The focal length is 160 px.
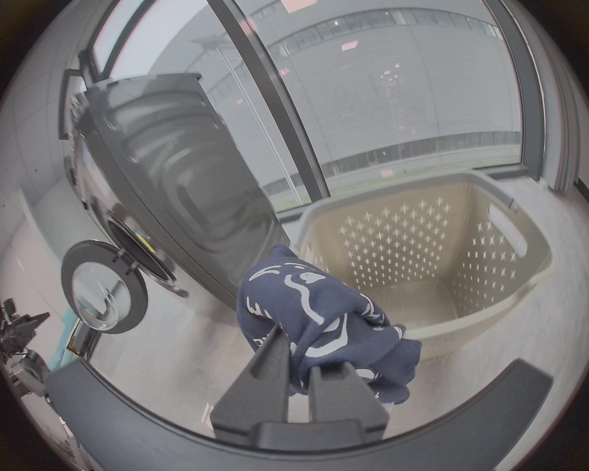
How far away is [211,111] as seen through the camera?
0.380 meters

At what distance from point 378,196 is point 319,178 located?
0.581m

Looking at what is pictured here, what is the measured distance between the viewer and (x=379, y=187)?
28.1 centimetres

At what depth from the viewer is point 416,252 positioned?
0.348 meters

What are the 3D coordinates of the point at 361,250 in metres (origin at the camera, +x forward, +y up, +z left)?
(0.384, -0.040, -0.167)

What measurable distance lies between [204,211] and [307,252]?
260 millimetres

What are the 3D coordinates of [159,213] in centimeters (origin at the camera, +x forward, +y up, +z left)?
(25.0, 4.0, 26.4)

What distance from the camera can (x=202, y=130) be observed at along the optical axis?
35.3 cm

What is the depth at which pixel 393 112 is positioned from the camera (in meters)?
0.577

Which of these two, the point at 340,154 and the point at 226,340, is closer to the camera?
the point at 226,340

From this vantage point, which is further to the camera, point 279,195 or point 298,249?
point 279,195

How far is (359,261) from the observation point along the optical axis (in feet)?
1.346

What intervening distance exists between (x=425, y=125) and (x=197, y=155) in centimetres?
99.6

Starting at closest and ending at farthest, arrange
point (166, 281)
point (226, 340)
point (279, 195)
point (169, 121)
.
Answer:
point (169, 121) → point (166, 281) → point (226, 340) → point (279, 195)

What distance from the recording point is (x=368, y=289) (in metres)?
0.490

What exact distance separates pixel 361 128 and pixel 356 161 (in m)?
0.182

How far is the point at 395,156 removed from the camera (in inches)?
28.30

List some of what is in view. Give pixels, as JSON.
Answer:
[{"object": "cloth", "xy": [313, 318]}]
